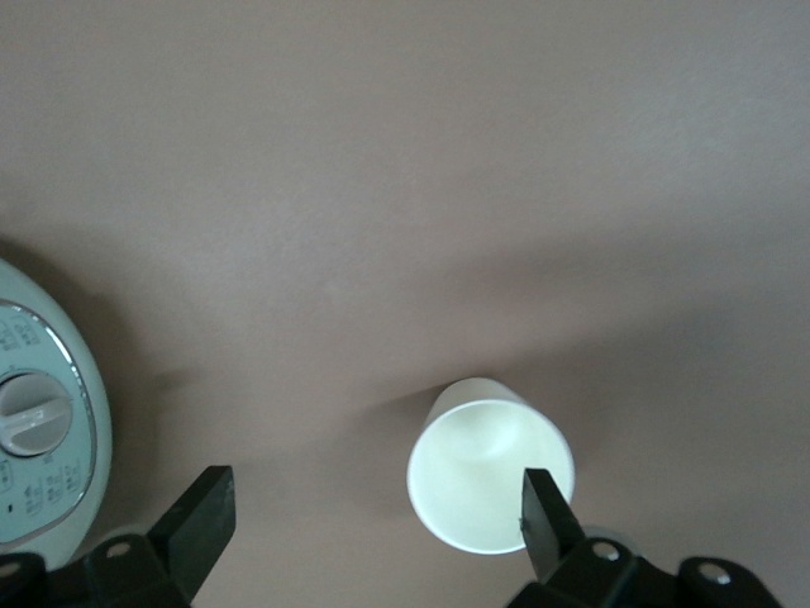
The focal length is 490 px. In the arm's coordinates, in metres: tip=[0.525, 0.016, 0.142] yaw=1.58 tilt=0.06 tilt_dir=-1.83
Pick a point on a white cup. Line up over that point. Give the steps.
White cup: at (485, 436)
Spot straight below the gripper: (405, 390)
Error right in the image ≈ 0.050 m
Error up in the image ≈ -0.029 m
Image right, in the arm's axes = (cos(yaw), sin(yaw)) = (cos(1.58), sin(1.58)) = (-0.009, 1.000)
Image up, in the arm's axes = (-sin(yaw), cos(yaw)) = (-1.000, -0.009)
Move = error right × image right + error up × image up = 0.050 × (-0.009, 1.000) + (-0.029) × (-1.000, -0.009) = (0.029, 0.050) m
Target = tip + move = (0.525, 0.016) + (0.029, 0.050) = (0.554, 0.066) m
Length of the move = √(0.029² + 0.050²) = 0.058 m
Lined up before the move (within 0.02 m)? 0.058 ≥ 0.02, so no
